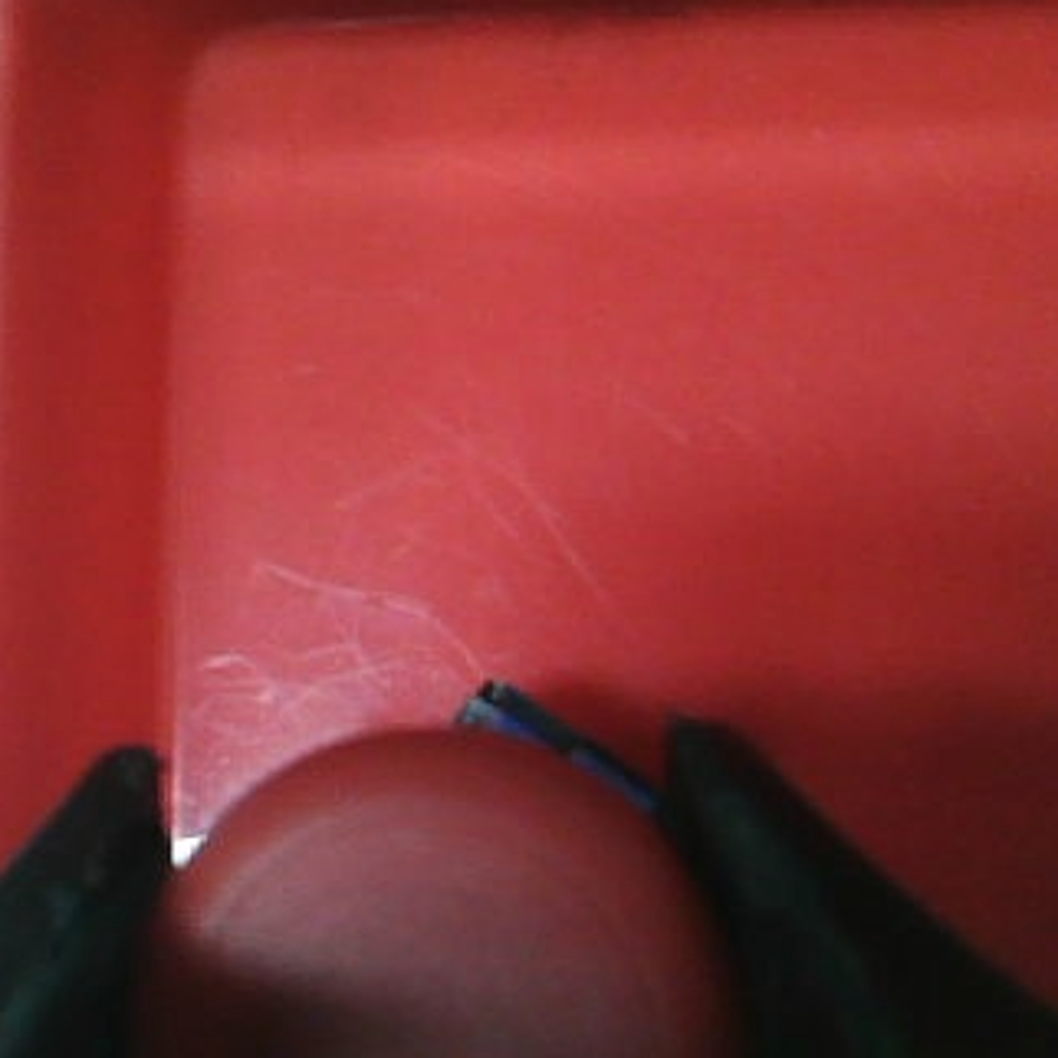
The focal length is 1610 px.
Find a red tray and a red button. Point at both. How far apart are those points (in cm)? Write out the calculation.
Red tray: pixel (938, 297), depth ≈ 18.4 cm
Red button: pixel (448, 990), depth ≈ 9.0 cm
Difference in the image plane ≈ 7.4 cm
Depth difference = 18.4 − 9.0 = 9.4 cm
Total distance = √(difference in the image plane² + depth difference²) = √(7.4² + 9.4²) = 12.0 cm
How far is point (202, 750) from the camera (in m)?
0.180
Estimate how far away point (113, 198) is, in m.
0.183
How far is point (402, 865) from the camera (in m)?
0.092
